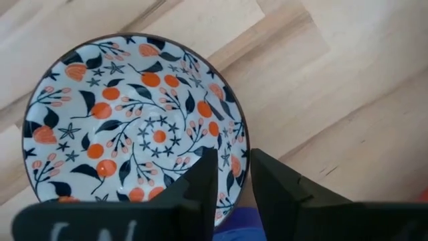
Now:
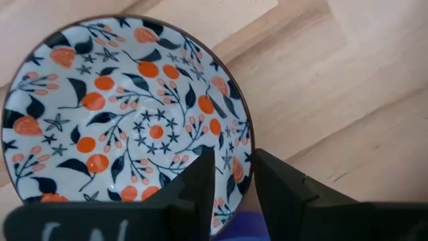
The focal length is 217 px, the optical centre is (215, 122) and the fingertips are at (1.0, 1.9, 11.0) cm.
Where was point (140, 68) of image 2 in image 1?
[143, 79]
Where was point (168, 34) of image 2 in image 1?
[169, 48]
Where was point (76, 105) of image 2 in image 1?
[86, 115]
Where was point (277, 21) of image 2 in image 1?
[265, 31]
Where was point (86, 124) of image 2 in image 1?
[95, 132]
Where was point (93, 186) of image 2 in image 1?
[103, 189]
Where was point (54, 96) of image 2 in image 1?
[67, 107]
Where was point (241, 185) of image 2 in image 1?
[239, 179]
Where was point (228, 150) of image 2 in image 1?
[227, 149]
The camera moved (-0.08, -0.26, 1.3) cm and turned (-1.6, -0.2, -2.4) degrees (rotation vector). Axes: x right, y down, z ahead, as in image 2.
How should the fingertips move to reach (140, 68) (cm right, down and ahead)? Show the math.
In image 1: (143, 79)
Lens distortion: small
Without the rotation = (143, 79) rotated by (1.6, 0.2, 2.4) degrees = (145, 70)
Shift in x = 145 - 140 = 5 px, too small to triangulate
Estimated depth ≈ 12.2 cm
Right of the camera = (x - centre x) × depth / focal length = (140 - 215) × 12.2 / 217 = -4.2 cm
Down from the camera = (y - centre y) × depth / focal length = (68 - 122) × 12.2 / 217 = -3.0 cm
From the fingertips = (right, down, depth) - fingertips = (-4.2, -3.0, 12.2) - (1.0, 1.9, 11.0) = (-5.2, -4.9, 1.2) cm
Would the fingertips close on that exact spot? no
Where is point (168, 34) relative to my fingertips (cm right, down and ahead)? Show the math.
In image 1: (169, 48)
Lens distortion: small
Without the rotation = (169, 48) rotated by (1.6, 0.2, 2.4) degrees = (173, 39)
Shift in x = 173 - 168 = 5 px, too small to triangulate
Estimated depth ≈ 9.5 cm
Right of the camera = (x - centre x) × depth / focal length = (168 - 215) × 9.5 / 217 = -2.1 cm
Down from the camera = (y - centre y) × depth / focal length = (34 - 122) × 9.5 / 217 = -3.9 cm
From the fingertips = (right, down, depth) - fingertips = (-2.1, -3.9, 9.5) - (1.0, 1.9, 11.0) = (-3.1, -5.8, -1.5) cm
Would the fingertips close on that exact spot? no
